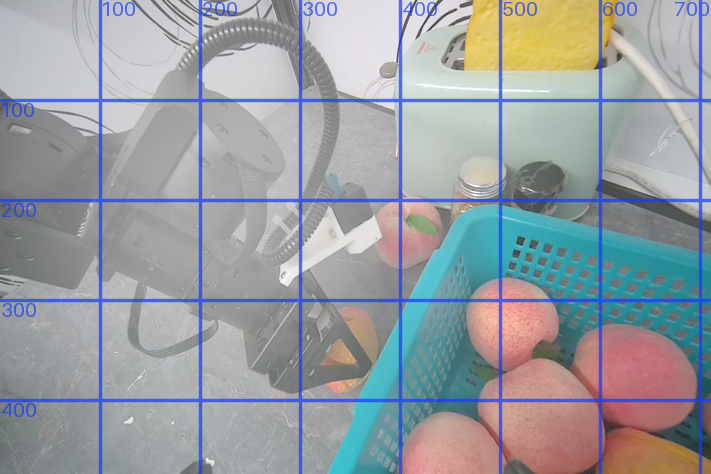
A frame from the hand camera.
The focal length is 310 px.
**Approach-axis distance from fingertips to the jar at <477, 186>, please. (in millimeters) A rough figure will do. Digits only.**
221

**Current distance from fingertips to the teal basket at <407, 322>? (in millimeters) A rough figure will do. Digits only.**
144

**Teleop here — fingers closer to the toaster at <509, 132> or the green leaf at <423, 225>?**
green leaf

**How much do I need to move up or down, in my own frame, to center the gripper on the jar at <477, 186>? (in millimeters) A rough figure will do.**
22 up

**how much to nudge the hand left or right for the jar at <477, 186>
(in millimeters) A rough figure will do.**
107 right

